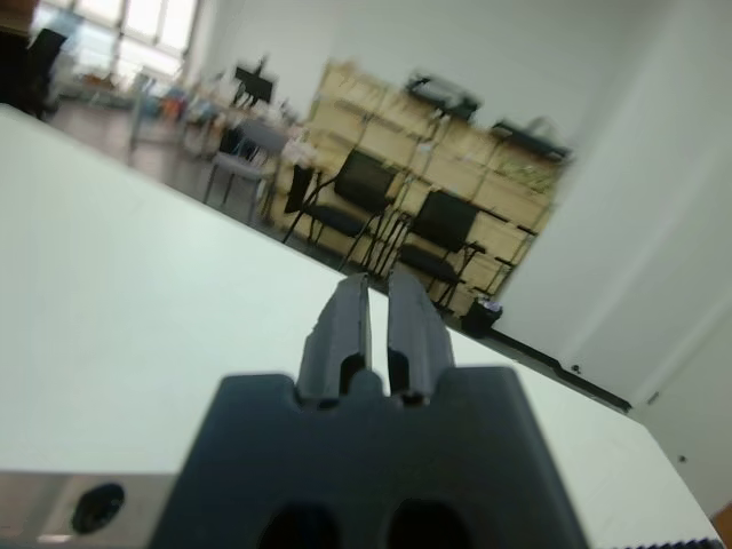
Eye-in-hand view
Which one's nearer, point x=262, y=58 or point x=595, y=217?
point x=595, y=217
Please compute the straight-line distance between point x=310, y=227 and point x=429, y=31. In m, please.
1.73
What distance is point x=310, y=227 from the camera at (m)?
2.59
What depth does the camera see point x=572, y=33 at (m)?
2.34
